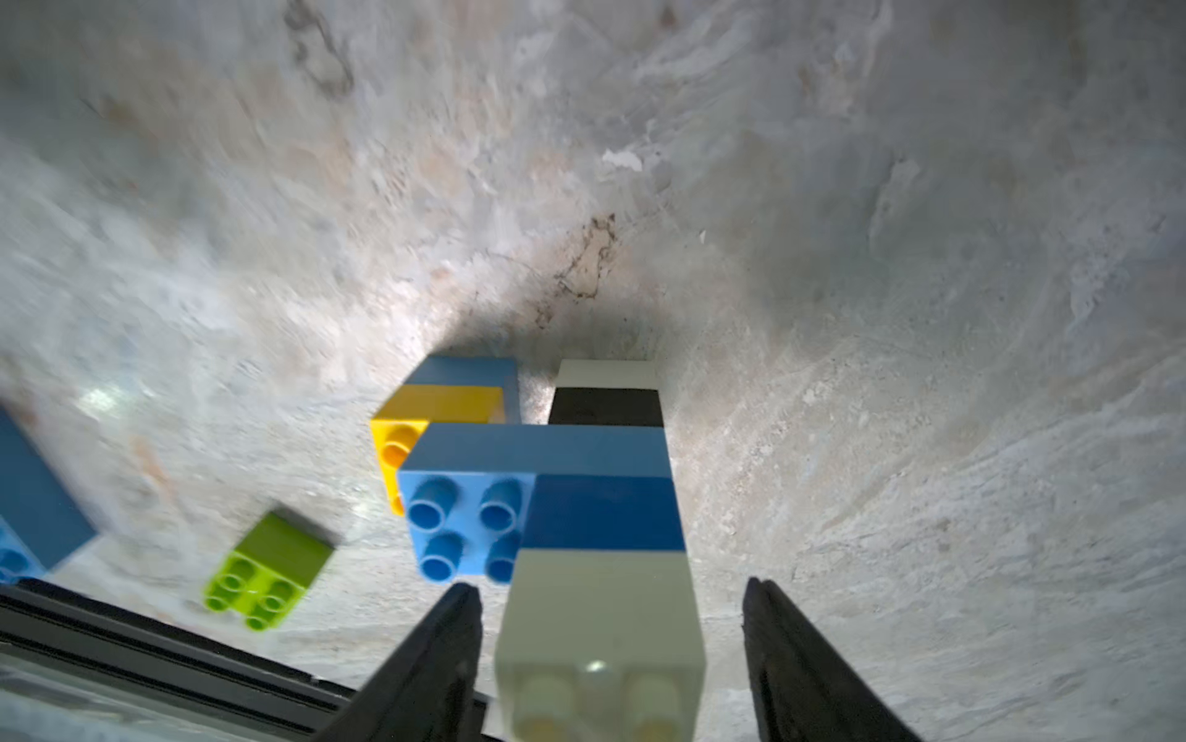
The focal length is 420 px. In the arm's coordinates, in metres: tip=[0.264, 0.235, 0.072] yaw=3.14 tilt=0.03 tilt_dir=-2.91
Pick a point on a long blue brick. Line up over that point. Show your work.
Long blue brick: at (611, 514)
Spot straight below the gripper: (601, 416)
Error right in the image: about 0.001 m
Error up in the image: about 0.023 m, after correcting for the viewing angle (in raw pixels, the point is below the landing spot)
Image right, in the arm's axes = (cos(yaw), sin(yaw)) = (cos(3.14), sin(3.14)) = (-1.000, 0.002)
Image up, in the arm's axes = (-sin(yaw), cos(yaw)) = (-0.002, -1.000)
Move = error right * image right + error up * image up = 0.001 * (-1.000, 0.002) + 0.023 * (-0.002, -1.000) = (-0.001, -0.023) m
Goal = tip + move = (0.264, 0.235) + (-0.001, -0.023) = (0.263, 0.212) m
Length of the move = sqrt((-0.001)^2 + (-0.023)^2) = 0.023 m
Lined up before moving (within 0.02 m)? 0.023 >= 0.02, so no
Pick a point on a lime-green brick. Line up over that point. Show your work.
Lime-green brick: at (269, 570)
Spot straight below the gripper: (601, 416)
Error right in the image: about -0.133 m
Error up in the image: about -0.054 m
Image right, in the arm's axes = (cos(yaw), sin(yaw)) = (cos(3.14), sin(3.14)) = (-1.000, 0.002)
Image up, in the arm's axes = (-sin(yaw), cos(yaw)) = (-0.002, -1.000)
Move = error right * image right + error up * image up = -0.133 * (-1.000, 0.002) + (-0.054) * (-0.002, -1.000) = (0.133, 0.054) m
Goal = tip + move = (0.264, 0.235) + (0.133, 0.054) = (0.397, 0.289) m
Length of the move = sqrt(0.133^2 + 0.054^2) = 0.144 m
Lined up before moving (within 0.02 m)? 0.144 >= 0.02, so no
